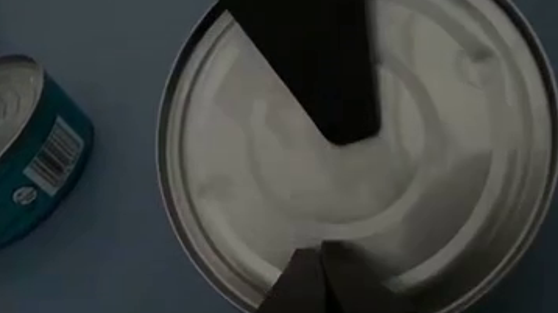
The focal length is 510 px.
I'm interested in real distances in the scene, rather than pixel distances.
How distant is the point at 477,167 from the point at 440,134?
1.1 centimetres

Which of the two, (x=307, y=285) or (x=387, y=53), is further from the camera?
(x=387, y=53)

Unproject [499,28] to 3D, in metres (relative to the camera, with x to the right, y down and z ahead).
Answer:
(0.048, -0.028, 0.112)

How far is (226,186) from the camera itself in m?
0.122

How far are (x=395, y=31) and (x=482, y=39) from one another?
20 mm

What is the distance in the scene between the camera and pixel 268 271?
0.111 meters

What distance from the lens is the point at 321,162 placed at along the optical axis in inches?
4.69

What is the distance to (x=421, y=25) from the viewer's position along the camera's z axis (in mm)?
120

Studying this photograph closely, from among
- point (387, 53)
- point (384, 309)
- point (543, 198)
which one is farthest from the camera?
point (387, 53)

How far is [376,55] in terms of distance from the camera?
124mm

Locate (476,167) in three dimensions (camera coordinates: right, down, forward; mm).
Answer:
(41, 2, 107)

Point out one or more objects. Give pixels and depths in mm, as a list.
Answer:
- shiny lid (451, 134): 111 mm

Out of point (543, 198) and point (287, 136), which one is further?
point (287, 136)

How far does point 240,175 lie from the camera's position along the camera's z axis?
122mm

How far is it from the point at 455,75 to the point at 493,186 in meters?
0.027

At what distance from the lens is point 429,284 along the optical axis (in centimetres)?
10.4

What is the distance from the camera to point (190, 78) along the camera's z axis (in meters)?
0.135

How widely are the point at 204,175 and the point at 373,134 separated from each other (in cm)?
4.2
